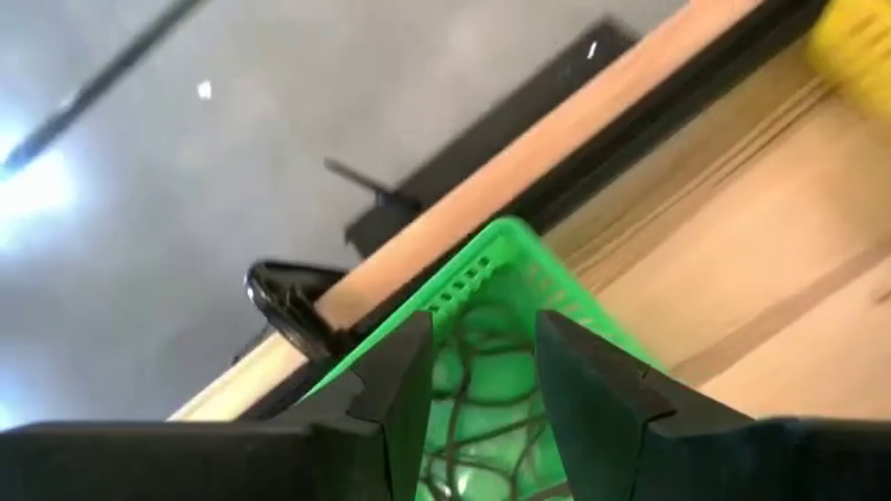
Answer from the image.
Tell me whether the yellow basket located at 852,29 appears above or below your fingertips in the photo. Above
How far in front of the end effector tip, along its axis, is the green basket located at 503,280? Around 10.0 cm
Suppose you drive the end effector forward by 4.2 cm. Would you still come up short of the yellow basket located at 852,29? Yes
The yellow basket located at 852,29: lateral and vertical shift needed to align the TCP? 14.0 cm to the right; 7.7 cm up
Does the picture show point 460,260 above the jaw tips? Yes
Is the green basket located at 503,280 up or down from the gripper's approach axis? Down
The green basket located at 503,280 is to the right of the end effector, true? Yes
